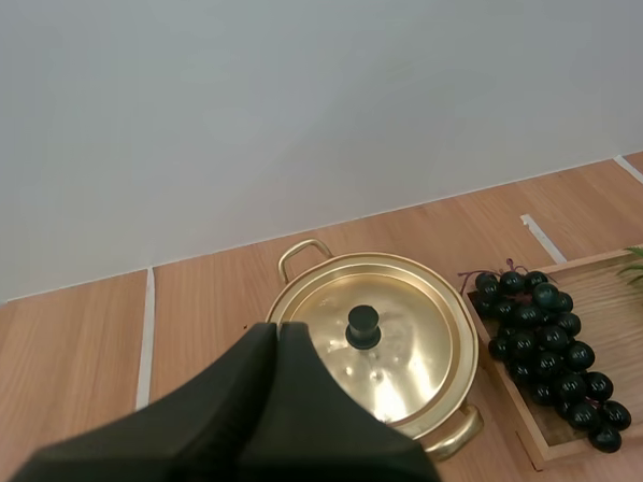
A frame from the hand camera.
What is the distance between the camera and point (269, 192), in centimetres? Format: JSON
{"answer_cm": 46.7}
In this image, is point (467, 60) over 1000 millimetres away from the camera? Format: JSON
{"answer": false}
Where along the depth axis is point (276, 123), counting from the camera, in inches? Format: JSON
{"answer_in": 16.0}
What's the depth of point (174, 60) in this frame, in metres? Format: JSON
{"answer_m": 0.343}
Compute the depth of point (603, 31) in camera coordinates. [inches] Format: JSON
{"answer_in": 16.0}
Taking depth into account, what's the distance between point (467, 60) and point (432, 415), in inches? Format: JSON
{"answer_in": 12.7}
